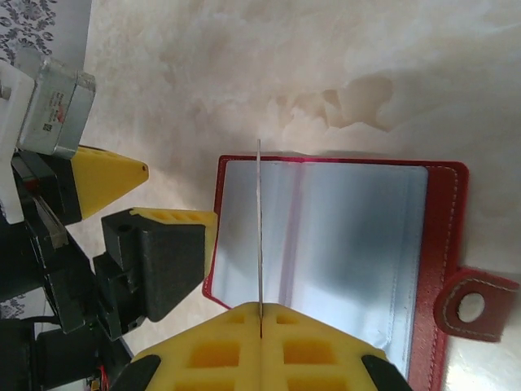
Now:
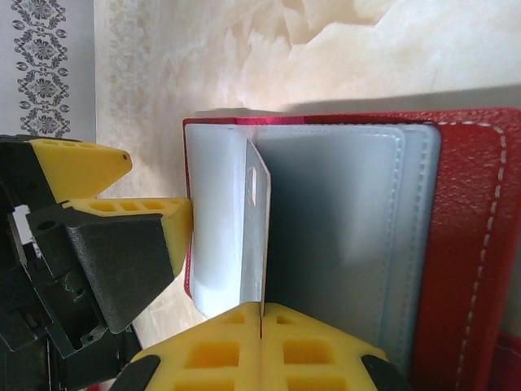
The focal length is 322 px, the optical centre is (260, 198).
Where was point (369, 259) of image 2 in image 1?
[378, 261]
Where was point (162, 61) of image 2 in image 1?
[191, 98]
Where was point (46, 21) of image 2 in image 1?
[34, 23]
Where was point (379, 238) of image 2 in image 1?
[386, 249]
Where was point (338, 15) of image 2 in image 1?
[364, 119]
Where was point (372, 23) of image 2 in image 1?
[386, 130]
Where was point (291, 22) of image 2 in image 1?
[329, 111]
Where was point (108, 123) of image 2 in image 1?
[99, 132]
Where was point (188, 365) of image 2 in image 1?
on the gripper
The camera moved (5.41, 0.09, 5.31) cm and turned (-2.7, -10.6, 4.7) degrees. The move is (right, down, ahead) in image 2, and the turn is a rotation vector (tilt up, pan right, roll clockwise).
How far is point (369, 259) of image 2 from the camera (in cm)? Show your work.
Match in image 1: (378, 261)
Lens distortion: small
Without the rotation = (378, 261) rotated by (2.7, 10.6, -4.7) degrees = (455, 237)
Shift in x = 455 - 369 = 86 px
Pixels from centre = 455 - 260 = 195 px
Depth = (focal length · move right - pixels from centre · move ahead) / shift = (322 · 5.41 - 195 · 5.31) / 86 = (1742.02 - 1035.45) / 86 = 706.57 / 86 = 8.2 cm
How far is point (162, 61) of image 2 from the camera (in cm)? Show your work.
Match in image 1: (191, 98)
Lens distortion: small
Without the rotation = (191, 98) rotated by (2.7, 10.6, -4.7) degrees = (243, 87)
Shift in x = 243 - 162 = 81 px
Pixels from centre = 243 - 260 = -17 px
Depth = (focal length · move right - pixels from centre · move ahead) / shift = (322 · 5.41 - (-17) · 5.31) / 81 = (1742.02 - (-90.27)) / 81 = 1832.29 / 81 = 22.6 cm
